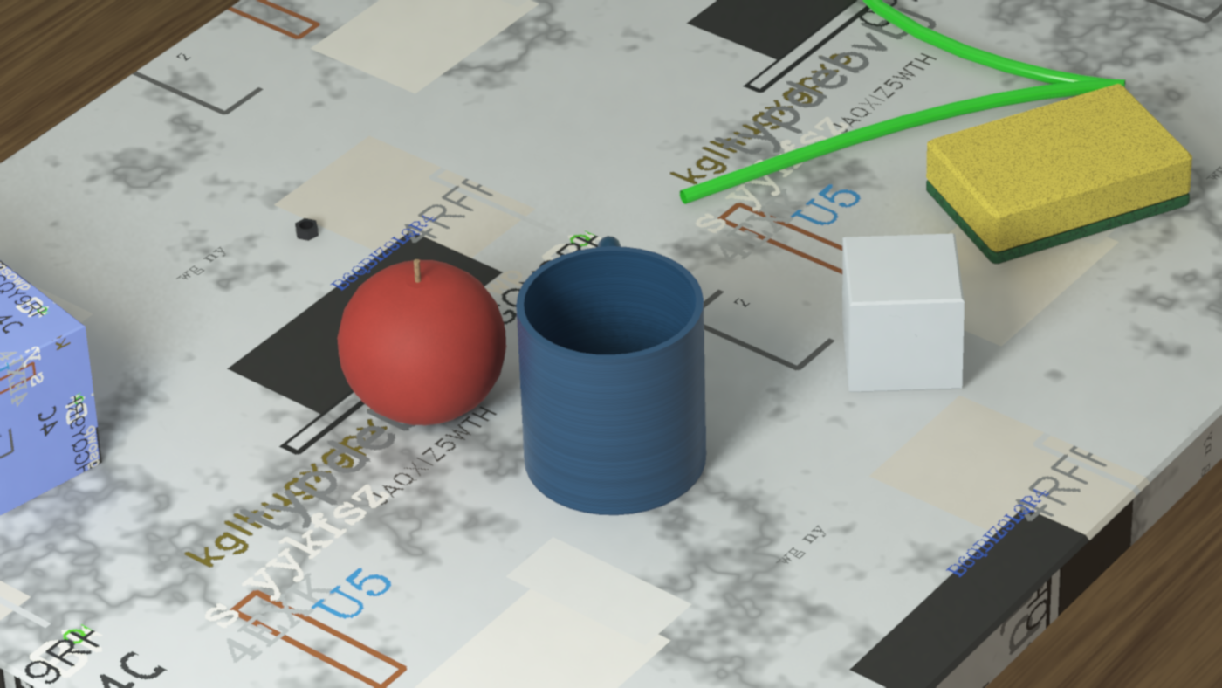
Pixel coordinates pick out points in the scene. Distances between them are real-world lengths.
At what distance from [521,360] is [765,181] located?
0.238 metres

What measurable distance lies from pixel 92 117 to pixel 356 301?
264 millimetres

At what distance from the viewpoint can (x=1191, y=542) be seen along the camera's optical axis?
3.171 m

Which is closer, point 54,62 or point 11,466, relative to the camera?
point 11,466

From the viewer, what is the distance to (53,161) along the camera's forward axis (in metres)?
2.062

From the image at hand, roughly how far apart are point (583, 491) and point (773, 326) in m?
0.148

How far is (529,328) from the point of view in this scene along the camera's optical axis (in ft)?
5.969

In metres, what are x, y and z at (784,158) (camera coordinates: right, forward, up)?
(0.078, 2.038, 0.084)

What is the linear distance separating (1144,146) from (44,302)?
49.8 centimetres

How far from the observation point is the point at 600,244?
188.1 centimetres

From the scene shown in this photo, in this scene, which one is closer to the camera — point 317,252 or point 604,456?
point 604,456

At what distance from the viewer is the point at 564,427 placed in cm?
183.0

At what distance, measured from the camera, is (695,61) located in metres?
2.112

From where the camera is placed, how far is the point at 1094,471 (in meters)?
1.866

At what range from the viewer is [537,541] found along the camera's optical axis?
1.840 metres

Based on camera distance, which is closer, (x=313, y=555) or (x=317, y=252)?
(x=313, y=555)

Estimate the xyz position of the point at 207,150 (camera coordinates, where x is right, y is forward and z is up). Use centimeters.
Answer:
(-18.5, 206.6, 8.9)
